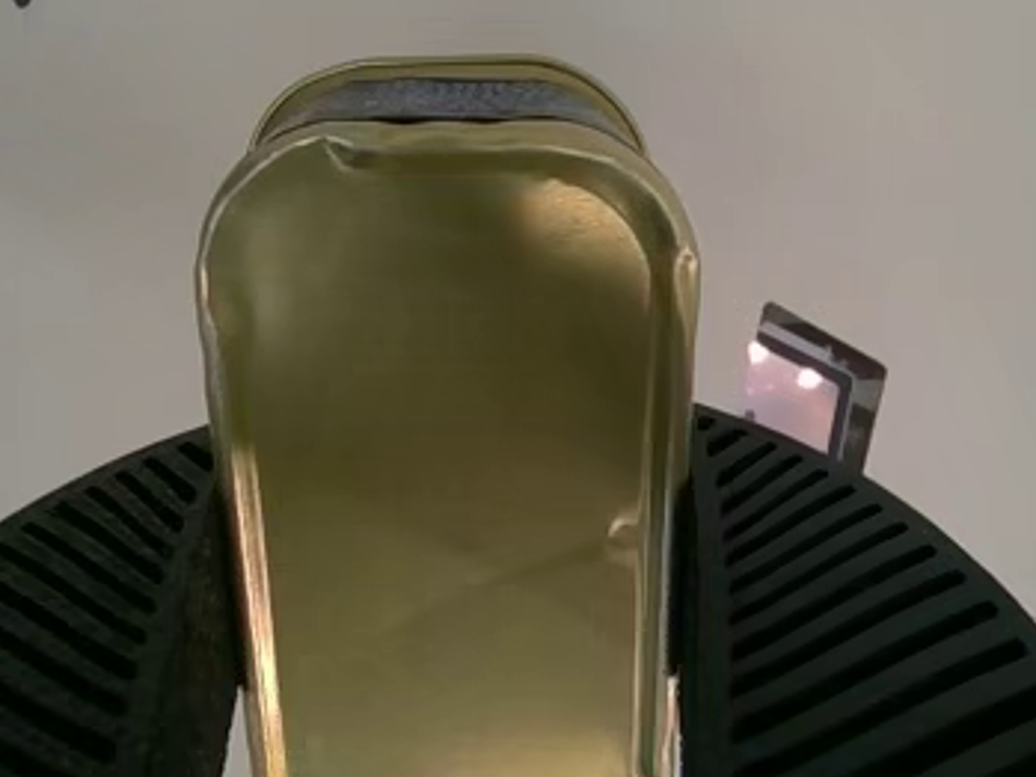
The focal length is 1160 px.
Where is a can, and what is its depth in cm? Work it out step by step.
Pixel: (446, 271)
Endpoints: (221, 480), (681, 480)
Apparent size = 681 − 221 = 460 px
Real size ≈ 4.5 cm
Distance = focal length × real size / apparent size = 1160 × 4.5 / 460 = 11.3 cm
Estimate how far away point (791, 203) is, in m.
0.393
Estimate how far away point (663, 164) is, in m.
0.363
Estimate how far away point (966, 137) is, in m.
0.443
